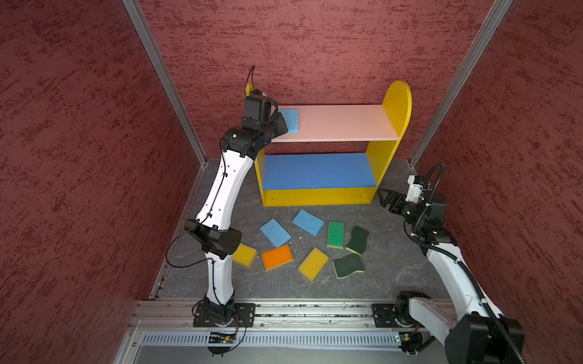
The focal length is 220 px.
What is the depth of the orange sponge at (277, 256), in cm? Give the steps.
Edges: (263, 261), (291, 252)
Physical span ≈ 11.5 cm
Span in the image = √((291 − 263)² + (261 − 252)²) = 29 px
Depth = focal length × physical span ÷ span in the image = 220 × 11.5 ÷ 29 = 87.2 cm
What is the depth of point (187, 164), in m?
1.122
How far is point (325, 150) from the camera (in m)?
1.222
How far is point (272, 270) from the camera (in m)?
0.857
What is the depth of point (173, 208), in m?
1.009
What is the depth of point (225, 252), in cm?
53.7
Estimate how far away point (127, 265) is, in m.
0.729
